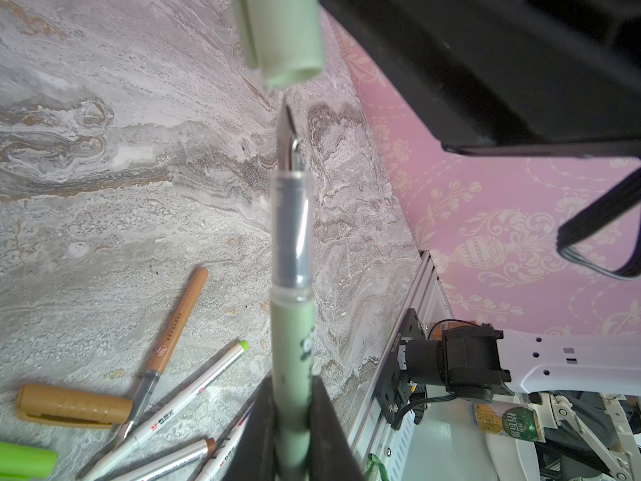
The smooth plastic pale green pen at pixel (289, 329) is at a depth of 0.067 m.
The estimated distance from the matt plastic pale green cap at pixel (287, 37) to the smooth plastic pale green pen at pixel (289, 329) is 0.058 m.
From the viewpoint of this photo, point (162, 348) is 0.186 m away.
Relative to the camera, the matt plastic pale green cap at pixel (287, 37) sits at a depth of 0.047 m.
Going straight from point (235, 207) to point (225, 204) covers 0.012 m.
